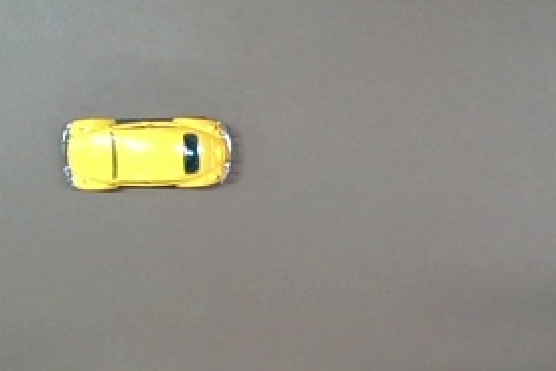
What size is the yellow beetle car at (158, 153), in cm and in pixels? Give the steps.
Real span ≈ 10.9 cm
Edge pixels: (64, 155), (231, 152)
Span in the image = √((231 - 64)² + (155 - 152)²) = 167 px
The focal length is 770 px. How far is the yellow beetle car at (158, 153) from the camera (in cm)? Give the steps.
Depth = focal length × real span / span in the image = 770 × 10.9 / 167 = 50.3 cm
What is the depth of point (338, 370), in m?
0.537
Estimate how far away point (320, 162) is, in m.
0.524
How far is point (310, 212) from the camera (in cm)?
52.7
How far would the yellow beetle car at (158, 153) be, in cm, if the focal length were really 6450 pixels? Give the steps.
Depth = focal length × real span / span in the image = 6450 × 10.9 / 167 = 421.0 cm
